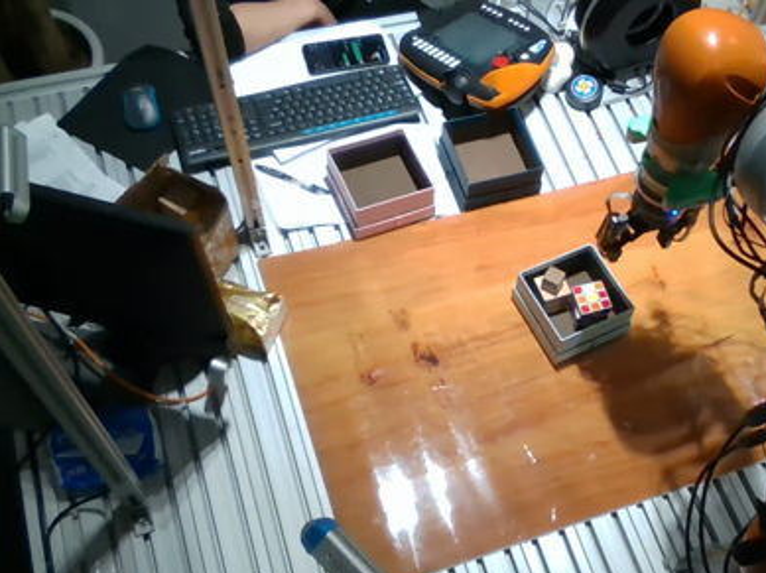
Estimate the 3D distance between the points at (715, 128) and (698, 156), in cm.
6.1
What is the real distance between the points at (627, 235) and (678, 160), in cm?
19.8
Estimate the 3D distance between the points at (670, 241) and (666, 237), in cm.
1.2
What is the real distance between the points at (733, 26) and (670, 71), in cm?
7.9
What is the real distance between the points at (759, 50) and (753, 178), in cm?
18.0
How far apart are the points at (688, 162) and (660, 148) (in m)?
0.038
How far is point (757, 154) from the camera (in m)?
0.868
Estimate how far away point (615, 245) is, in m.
1.278
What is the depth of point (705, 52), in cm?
94.3
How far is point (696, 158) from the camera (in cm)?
107.2
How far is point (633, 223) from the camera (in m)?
1.242
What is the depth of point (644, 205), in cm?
120.2
